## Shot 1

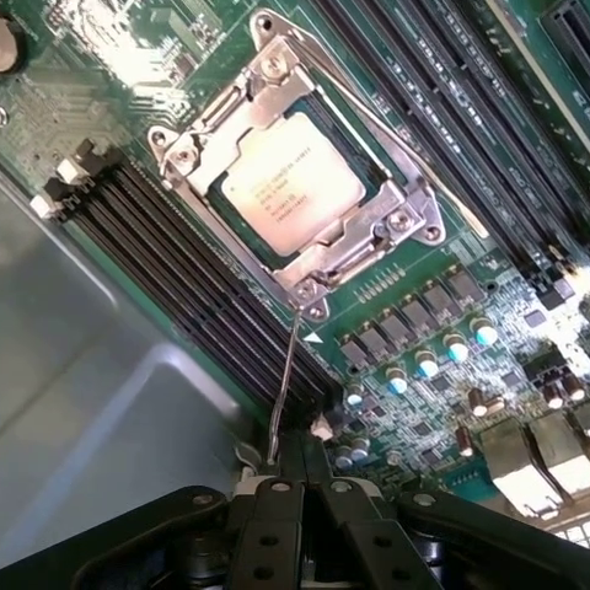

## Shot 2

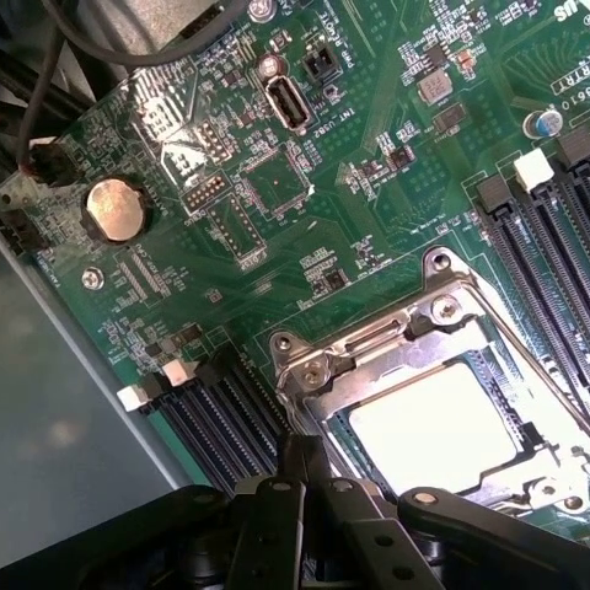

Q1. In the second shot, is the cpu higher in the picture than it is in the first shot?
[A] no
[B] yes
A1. A

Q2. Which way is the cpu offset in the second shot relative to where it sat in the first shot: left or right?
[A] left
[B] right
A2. B

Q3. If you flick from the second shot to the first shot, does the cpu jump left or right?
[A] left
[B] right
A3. A

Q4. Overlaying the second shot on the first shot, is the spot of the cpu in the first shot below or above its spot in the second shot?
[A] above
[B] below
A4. A

